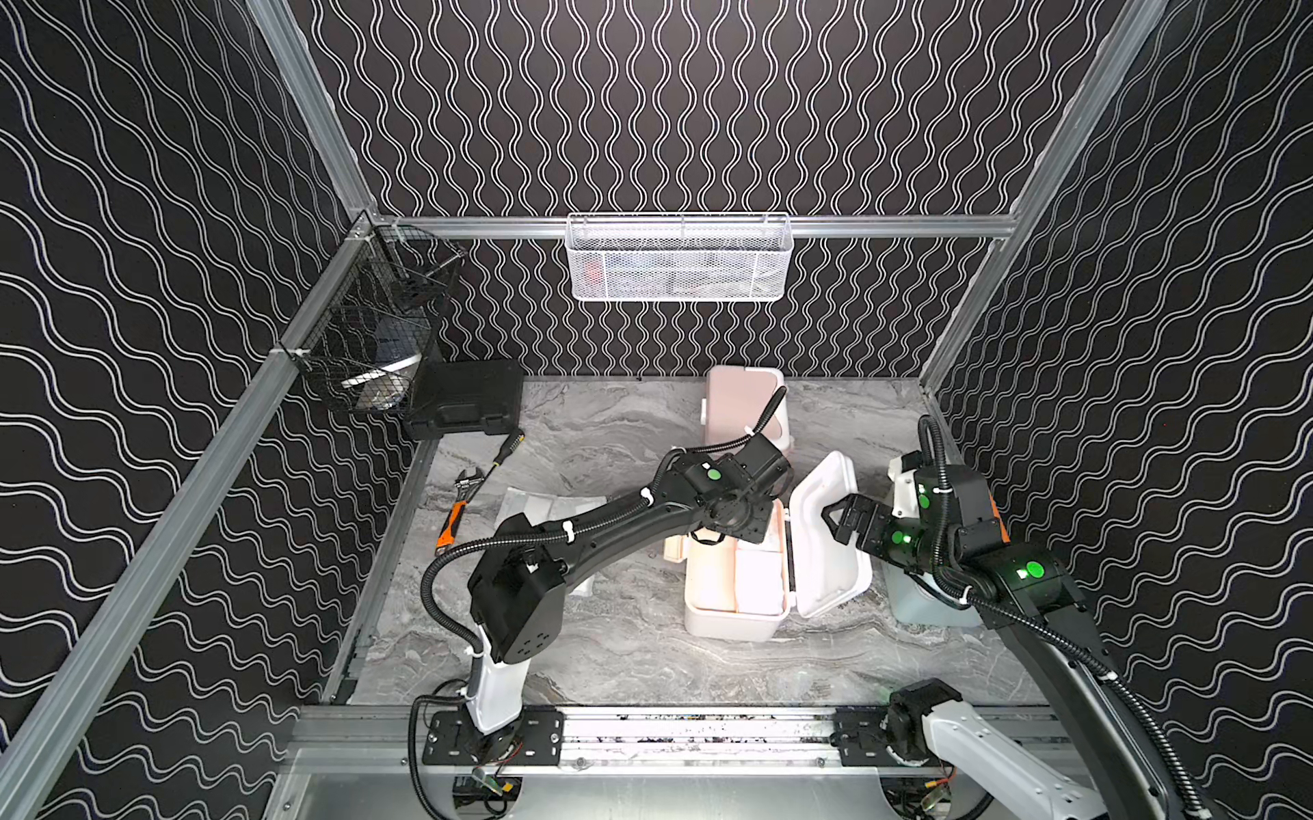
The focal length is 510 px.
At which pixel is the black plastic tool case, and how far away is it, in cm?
(457, 399), 112.5 cm
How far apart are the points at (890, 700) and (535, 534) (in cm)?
55.9
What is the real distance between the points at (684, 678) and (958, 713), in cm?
38.2
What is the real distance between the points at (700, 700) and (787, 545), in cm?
27.8
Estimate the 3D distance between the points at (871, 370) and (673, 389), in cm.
49.3
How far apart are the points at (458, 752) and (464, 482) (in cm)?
47.9
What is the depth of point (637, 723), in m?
0.785
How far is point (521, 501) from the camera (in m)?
1.006
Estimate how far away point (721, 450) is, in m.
0.654
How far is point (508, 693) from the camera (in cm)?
60.0
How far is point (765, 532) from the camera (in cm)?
72.9
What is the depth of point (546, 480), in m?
1.063
